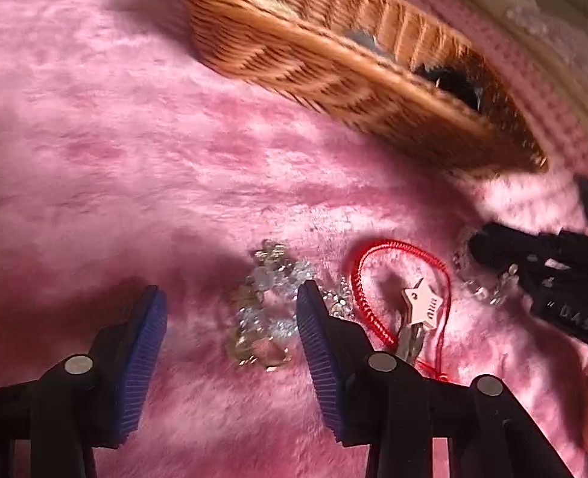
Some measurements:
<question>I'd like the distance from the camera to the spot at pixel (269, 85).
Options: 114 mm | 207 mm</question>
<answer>207 mm</answer>
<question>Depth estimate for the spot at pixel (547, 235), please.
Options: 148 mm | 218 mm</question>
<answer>218 mm</answer>
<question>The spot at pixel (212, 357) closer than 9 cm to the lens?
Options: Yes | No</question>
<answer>No</answer>
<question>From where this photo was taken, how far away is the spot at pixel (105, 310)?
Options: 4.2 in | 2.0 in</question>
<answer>4.2 in</answer>
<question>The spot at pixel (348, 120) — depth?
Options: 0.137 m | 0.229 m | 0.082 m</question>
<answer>0.229 m</answer>
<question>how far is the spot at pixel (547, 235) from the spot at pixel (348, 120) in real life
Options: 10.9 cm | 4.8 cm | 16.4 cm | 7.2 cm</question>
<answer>16.4 cm</answer>
